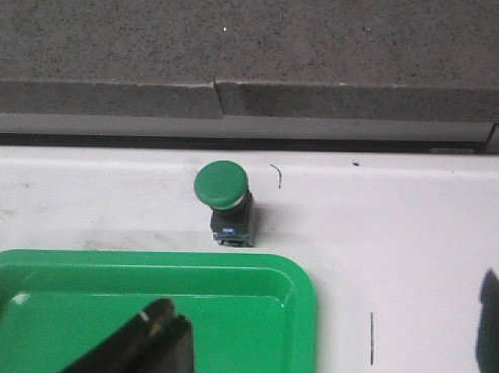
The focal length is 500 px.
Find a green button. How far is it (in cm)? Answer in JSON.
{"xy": [220, 181], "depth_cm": 35.3}
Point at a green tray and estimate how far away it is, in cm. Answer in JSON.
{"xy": [247, 303], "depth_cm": 38.2}
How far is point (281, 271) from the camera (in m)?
0.36
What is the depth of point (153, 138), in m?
0.47
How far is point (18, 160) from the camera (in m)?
0.46
